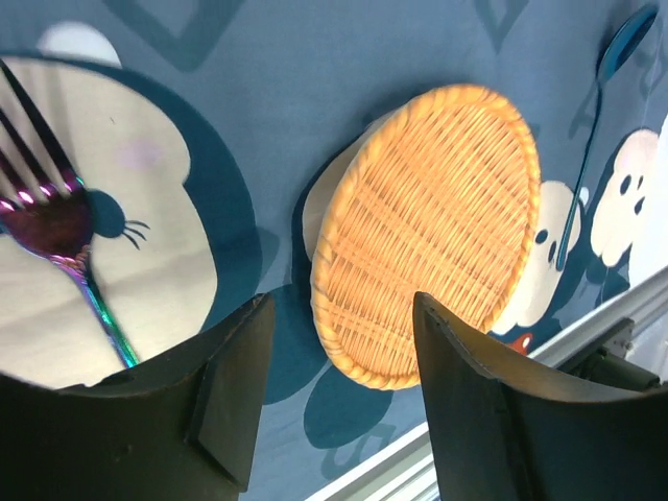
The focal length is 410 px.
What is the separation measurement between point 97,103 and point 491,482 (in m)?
0.155

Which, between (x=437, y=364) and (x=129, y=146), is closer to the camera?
(x=437, y=364)

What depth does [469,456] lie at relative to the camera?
8.2 centimetres

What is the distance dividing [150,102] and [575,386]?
0.495 feet

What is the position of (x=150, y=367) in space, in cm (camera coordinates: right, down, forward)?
(-3.7, 2.3, 8.0)

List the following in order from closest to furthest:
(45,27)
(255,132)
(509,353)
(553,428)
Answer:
1. (553,428)
2. (509,353)
3. (45,27)
4. (255,132)

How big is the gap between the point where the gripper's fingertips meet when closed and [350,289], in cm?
6.1

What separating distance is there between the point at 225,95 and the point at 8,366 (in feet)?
0.416

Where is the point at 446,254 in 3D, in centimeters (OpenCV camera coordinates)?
(6.7, 0.2, 25.7)

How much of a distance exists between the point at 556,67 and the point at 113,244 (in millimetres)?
284

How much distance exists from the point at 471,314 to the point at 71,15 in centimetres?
26.1

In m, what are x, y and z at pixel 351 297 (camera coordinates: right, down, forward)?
(0.006, 0.024, 0.212)

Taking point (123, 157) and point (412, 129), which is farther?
point (412, 129)

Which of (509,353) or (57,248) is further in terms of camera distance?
(57,248)

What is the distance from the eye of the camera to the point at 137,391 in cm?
6.2

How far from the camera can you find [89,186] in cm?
14.1

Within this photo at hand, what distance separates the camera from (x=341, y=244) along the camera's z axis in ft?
0.640

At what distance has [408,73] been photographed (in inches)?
7.94

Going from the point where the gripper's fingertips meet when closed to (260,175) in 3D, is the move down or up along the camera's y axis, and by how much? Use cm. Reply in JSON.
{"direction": "up", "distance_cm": 5.2}

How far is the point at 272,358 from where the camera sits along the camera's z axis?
211 millimetres

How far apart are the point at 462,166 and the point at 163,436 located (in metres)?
0.214

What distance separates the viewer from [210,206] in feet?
0.549

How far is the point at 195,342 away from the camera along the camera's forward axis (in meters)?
0.096

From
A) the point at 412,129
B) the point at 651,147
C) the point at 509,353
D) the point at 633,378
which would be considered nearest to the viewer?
the point at 509,353

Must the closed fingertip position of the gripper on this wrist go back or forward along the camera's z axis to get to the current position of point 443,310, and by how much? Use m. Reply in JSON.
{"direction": "back", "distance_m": 0.028}

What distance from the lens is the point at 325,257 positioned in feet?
0.606

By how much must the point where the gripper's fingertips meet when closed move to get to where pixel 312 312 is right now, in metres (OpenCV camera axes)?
(-0.014, 0.010, 0.045)
